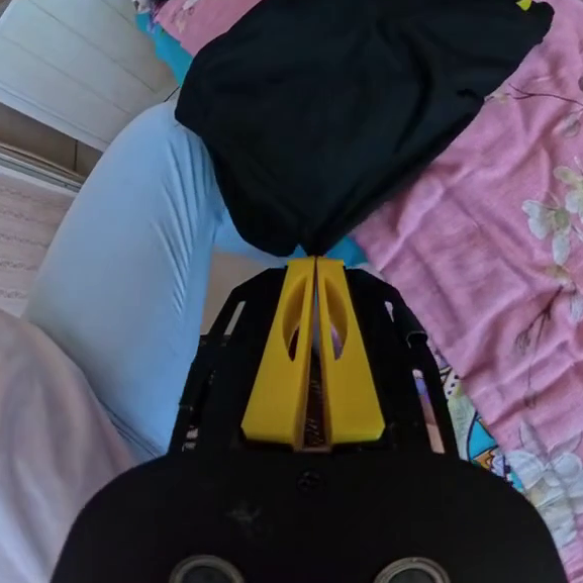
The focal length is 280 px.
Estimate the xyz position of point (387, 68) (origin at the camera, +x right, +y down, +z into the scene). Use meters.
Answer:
(0.064, -0.151, 0.147)

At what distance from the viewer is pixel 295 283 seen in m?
0.103

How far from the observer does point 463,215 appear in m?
0.137

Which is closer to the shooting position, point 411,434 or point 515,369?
point 411,434

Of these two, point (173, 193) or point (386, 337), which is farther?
point (173, 193)

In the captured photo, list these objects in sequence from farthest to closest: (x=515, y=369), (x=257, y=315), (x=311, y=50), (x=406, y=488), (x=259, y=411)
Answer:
(x=311, y=50)
(x=515, y=369)
(x=257, y=315)
(x=259, y=411)
(x=406, y=488)

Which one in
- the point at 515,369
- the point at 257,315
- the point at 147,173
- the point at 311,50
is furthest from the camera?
the point at 147,173

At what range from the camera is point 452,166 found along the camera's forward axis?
138mm

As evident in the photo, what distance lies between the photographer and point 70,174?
3.833 ft

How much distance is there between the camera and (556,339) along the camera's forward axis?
112mm

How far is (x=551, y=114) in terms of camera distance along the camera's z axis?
4.25 inches

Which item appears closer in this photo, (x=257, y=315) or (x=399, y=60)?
(x=257, y=315)

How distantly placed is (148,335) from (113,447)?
0.100 m

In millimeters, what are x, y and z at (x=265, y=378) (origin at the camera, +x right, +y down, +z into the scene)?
(-7, 23, 73)

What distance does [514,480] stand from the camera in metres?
0.127

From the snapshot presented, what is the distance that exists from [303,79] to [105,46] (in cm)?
118.3

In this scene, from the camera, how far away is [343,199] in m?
0.167

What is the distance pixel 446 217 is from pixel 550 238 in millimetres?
63

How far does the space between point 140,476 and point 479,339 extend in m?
0.163

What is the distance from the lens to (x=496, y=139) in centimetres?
12.6

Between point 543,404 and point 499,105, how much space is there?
186 millimetres

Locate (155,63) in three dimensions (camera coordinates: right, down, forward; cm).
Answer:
(-60.8, -94.1, 88.1)

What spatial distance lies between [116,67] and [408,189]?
1.317 m
